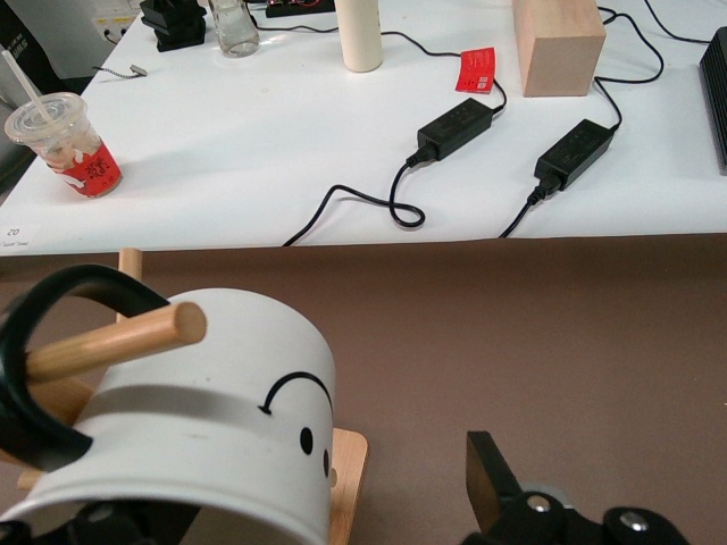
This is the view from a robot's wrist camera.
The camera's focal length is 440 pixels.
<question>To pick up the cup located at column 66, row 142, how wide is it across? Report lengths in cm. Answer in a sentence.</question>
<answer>Width-wise, the cup located at column 66, row 142 comes in at 8.2 centimeters.</answer>
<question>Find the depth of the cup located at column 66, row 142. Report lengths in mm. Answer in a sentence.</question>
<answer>From the viewpoint of this photo, the cup located at column 66, row 142 is 565 millimeters away.</answer>
